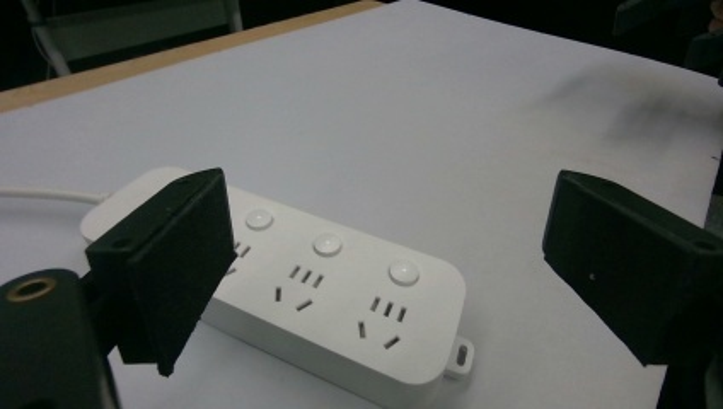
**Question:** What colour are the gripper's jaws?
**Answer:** The gripper's jaws look black or very dark green.

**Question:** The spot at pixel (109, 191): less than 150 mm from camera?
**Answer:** no

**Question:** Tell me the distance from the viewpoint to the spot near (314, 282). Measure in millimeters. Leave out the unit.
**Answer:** 180

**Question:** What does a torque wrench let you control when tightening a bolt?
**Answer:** How much turning force is applied

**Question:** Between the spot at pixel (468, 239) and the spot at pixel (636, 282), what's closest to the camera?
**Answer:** spot at pixel (636, 282)

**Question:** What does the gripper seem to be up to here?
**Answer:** Possibly reaching for a power strip

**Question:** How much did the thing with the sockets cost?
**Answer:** Can't tell from the photo

